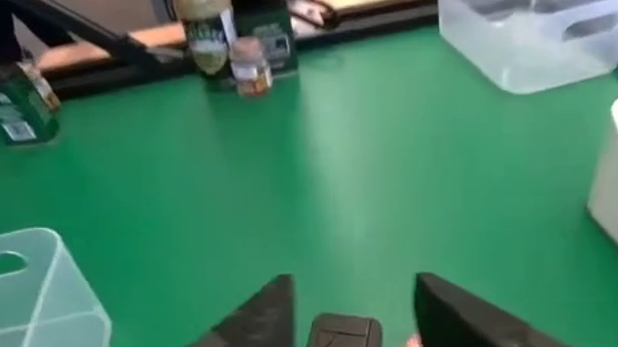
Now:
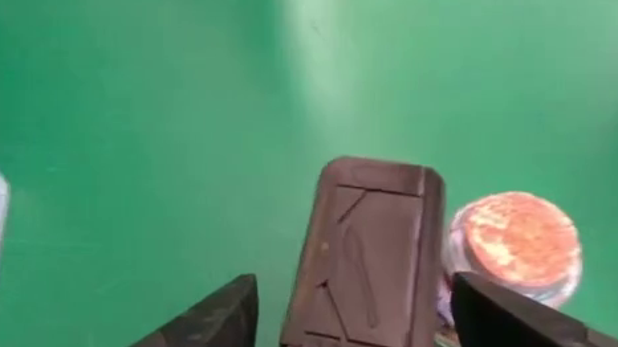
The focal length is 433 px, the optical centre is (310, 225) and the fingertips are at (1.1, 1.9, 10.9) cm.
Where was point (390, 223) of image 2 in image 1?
out of view
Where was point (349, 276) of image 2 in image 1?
out of view
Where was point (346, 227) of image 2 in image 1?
out of view
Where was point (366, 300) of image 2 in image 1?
out of view
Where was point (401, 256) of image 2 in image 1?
out of view
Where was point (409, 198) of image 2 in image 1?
[360, 337]
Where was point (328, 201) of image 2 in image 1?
[315, 340]
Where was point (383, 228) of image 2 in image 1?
out of view
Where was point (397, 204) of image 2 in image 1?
[353, 341]
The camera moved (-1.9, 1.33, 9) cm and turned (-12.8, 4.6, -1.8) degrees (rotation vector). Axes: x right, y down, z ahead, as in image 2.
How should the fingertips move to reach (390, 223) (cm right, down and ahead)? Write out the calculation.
In image 1: out of view, so can't triangulate
Depth by eye ≈ 9.6 cm
Right of the camera = (x − centre x) × depth / focal length = (390 − 310) × 9.6 / 433 = 1.8 cm
Down from the camera = (y − centre y) × depth / focal length = (223 − 225) × 9.6 / 433 = 0.0 cm
From the fingertips = (right, down, depth) − fingertips = (1.8, 0.0, 9.6) − (1.1, 1.9, 10.9) = (0.7, -1.9, -1.3) cm
Between the fingers? no
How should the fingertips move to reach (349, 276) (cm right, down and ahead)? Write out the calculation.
In image 1: out of view, so can't triangulate
Depth by eye ≈ 9.1 cm
Right of the camera = (x − centre x) × depth / focal length = (349 − 310) × 9.1 / 433 = 0.8 cm
Down from the camera = (y − centre y) × depth / focal length = (276 − 225) × 9.1 / 433 = 1.1 cm
From the fingertips = (right, down, depth) − fingertips = (0.8, 1.1, 9.1) − (1.1, 1.9, 10.9) = (-0.3, -0.8, -1.8) cm
Between the fingers? maybe
